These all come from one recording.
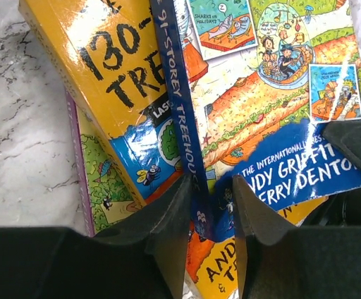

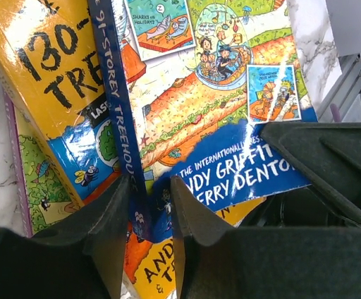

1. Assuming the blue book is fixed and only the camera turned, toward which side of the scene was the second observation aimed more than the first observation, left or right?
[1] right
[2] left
[1]
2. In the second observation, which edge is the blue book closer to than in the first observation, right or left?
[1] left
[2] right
[1]
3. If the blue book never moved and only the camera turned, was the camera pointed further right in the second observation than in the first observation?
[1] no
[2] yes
[2]
